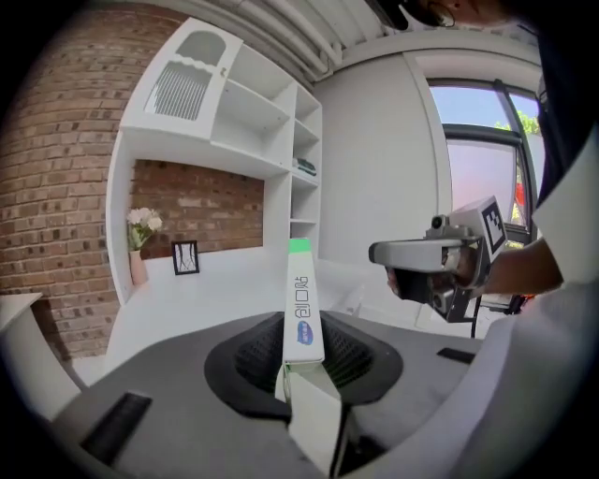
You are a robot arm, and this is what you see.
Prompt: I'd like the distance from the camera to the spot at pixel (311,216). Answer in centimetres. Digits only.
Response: 101.1

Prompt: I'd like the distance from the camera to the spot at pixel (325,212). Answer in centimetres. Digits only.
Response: 122.3

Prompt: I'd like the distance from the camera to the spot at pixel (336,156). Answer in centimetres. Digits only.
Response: 112.5

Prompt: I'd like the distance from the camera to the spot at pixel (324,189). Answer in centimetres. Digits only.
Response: 121.7

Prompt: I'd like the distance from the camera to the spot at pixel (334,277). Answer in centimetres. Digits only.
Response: 66.6

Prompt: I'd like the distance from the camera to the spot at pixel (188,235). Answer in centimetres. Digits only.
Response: 63.3

